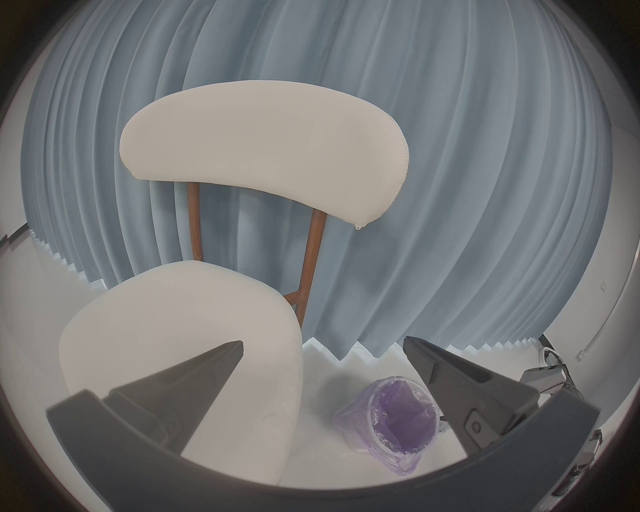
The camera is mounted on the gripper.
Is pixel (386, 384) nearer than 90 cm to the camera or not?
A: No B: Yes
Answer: B
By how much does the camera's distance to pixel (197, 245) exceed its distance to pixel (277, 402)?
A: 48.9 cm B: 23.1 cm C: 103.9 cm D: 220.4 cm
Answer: B
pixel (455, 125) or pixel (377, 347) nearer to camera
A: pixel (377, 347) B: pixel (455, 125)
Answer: B
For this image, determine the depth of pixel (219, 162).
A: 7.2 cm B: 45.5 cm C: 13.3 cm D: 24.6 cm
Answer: D
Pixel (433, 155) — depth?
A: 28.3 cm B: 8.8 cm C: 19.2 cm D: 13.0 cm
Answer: A
